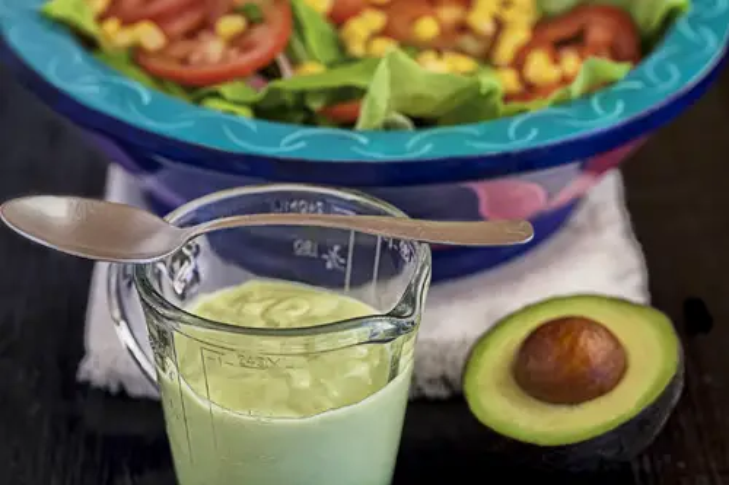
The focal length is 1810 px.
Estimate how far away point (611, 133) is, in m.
0.700
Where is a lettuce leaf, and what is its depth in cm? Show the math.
Location: (426, 93)
Opposite edges: (368, 92), (500, 96)
Size in the image = sqrt((500 - 368)^2 + (96 - 92)^2) = 132 px
Actual size ≈ 5.3 cm
Depth = focal length * actual size / size in the image = 1810 * 5.3 / 132 = 72.7 cm
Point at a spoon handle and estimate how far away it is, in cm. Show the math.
Location: (392, 226)
Opposite edges: (191, 229), (532, 235)
Size in the image = sqrt((532 - 191)^2 + (235 - 229)^2) = 341 px
Actual size ≈ 11.7 cm
Depth = focal length * actual size / size in the image = 1810 * 11.7 / 341 = 62.1 cm
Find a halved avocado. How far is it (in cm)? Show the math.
Location: (575, 380)
Opposite edges: (467, 398), (683, 363)
Size in the image = sqrt((683 - 467)^2 + (398 - 363)^2) = 219 px
Actual size ≈ 7.9 cm
Depth = focal length * actual size / size in the image = 1810 * 7.9 / 219 = 65.3 cm
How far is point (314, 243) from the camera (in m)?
0.683
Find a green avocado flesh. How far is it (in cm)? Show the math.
Location: (586, 415)
Opposite edges: (467, 398), (678, 344)
Size in the image = sqrt((678 - 467)^2 + (398 - 344)^2) = 218 px
Actual size ≈ 7.9 cm
Depth = focal length * actual size / size in the image = 1810 * 7.9 / 218 = 65.6 cm
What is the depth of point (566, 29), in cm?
81.6
